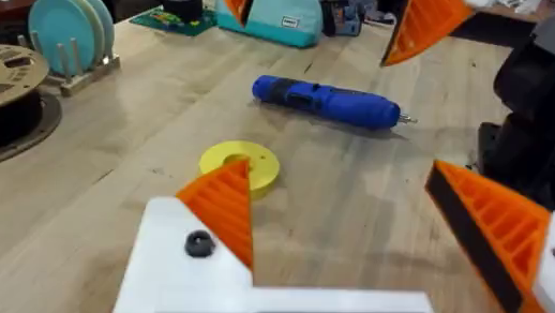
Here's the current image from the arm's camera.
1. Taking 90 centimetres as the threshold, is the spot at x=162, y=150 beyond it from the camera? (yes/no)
no
